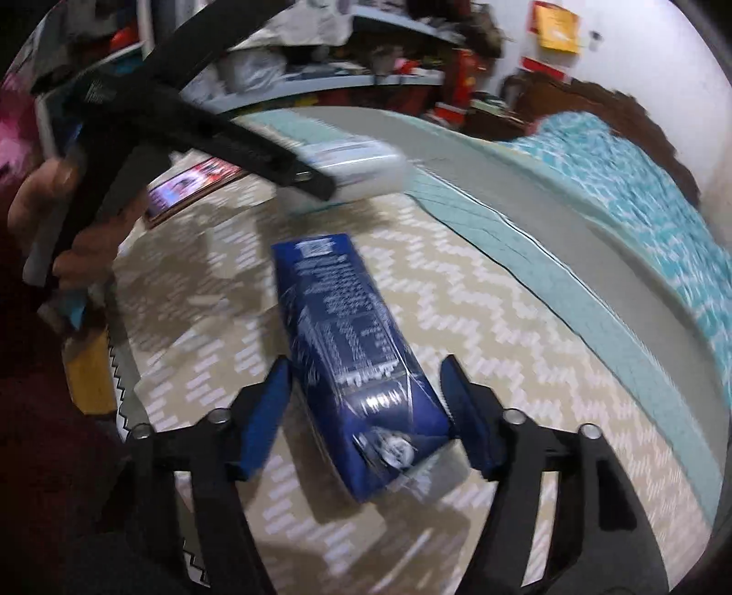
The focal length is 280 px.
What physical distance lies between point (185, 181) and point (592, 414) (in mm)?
453

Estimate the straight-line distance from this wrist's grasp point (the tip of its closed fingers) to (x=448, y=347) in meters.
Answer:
0.06

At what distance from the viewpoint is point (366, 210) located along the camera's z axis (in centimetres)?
25.5

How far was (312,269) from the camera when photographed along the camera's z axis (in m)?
0.13

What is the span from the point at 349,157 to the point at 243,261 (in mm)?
109

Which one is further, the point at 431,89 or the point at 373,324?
the point at 431,89

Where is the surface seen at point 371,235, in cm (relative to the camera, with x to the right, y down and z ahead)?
(0.5, -5.0, 23.0)

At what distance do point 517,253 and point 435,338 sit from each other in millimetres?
145

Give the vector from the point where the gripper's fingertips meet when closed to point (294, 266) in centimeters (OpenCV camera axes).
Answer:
(-3.5, -5.0, 0.3)

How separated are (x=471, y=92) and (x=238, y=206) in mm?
2086

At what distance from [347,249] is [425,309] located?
73mm

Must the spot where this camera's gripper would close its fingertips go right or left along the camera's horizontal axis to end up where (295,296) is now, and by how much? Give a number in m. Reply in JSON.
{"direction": "left", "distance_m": 0.032}

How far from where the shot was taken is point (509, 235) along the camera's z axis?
26.6 centimetres

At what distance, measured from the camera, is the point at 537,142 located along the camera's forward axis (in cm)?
74.8

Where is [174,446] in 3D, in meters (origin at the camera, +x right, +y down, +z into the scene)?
(-0.056, 0.044, 0.060)

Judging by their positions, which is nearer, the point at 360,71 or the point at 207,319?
the point at 207,319

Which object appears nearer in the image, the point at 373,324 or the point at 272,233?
the point at 373,324

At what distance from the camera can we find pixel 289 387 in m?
0.11

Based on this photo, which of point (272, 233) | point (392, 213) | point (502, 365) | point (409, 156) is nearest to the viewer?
point (502, 365)

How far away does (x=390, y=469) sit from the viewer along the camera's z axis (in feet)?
0.28

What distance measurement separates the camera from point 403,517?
0.336 feet

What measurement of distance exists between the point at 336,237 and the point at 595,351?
229mm

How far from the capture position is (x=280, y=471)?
0.371 ft

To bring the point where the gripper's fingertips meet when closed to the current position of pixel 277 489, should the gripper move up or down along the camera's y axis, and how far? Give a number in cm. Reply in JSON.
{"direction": "down", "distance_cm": 5.6}

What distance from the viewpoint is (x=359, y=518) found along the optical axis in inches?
4.00

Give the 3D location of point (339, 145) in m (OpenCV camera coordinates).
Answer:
(-0.020, -0.118, 0.200)

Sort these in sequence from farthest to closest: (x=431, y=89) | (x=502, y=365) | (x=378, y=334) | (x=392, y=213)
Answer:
(x=431, y=89), (x=392, y=213), (x=502, y=365), (x=378, y=334)
